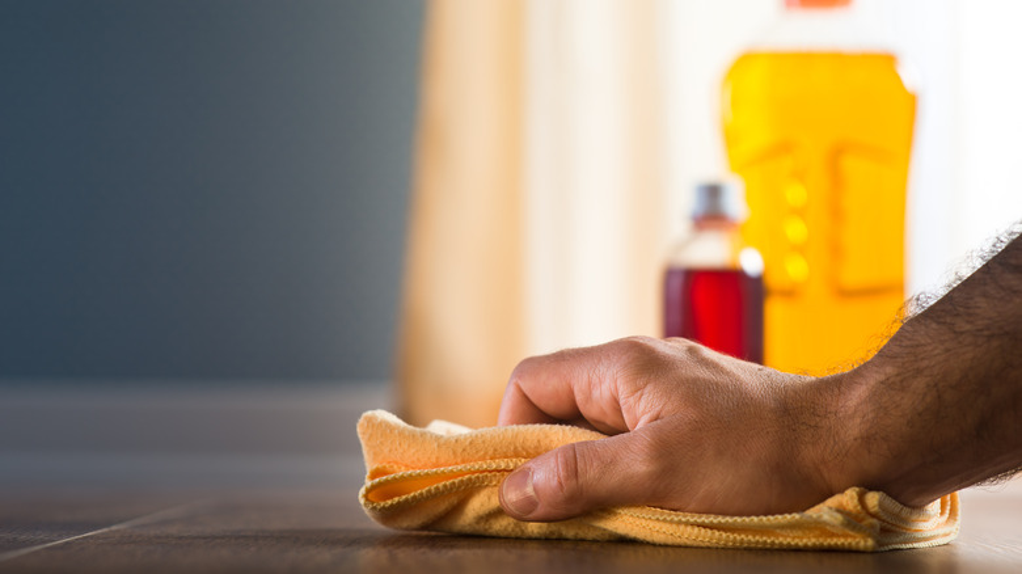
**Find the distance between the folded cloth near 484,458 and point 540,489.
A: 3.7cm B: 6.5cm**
A

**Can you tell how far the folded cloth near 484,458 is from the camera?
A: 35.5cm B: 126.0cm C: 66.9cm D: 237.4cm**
C

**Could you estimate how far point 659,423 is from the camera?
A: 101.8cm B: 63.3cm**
B

